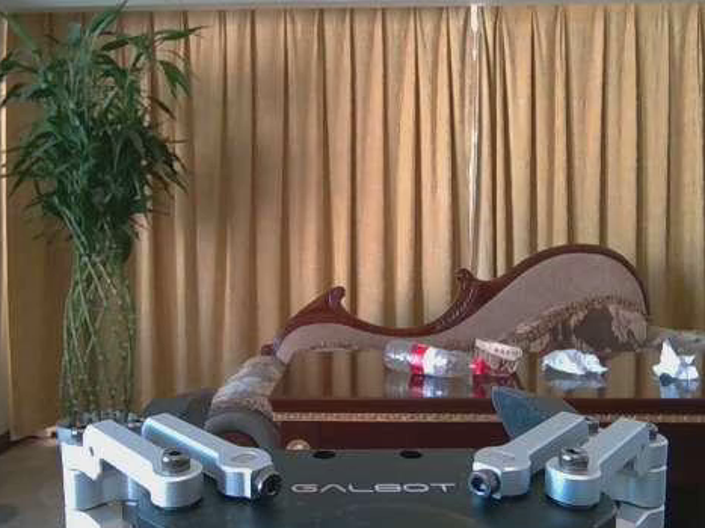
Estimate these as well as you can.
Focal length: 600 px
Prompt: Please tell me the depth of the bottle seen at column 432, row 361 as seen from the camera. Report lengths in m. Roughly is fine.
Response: approximately 1.18 m

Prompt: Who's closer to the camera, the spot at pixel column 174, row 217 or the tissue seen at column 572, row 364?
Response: the tissue seen at column 572, row 364

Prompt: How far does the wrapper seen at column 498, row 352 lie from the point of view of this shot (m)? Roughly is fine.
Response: approximately 1.19 m

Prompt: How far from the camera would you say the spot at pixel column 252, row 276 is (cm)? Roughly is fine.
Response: approximately 318 cm

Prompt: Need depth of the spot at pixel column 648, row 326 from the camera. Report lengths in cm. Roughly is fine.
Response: approximately 242 cm

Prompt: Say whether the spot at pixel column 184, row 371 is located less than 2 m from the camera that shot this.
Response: nope

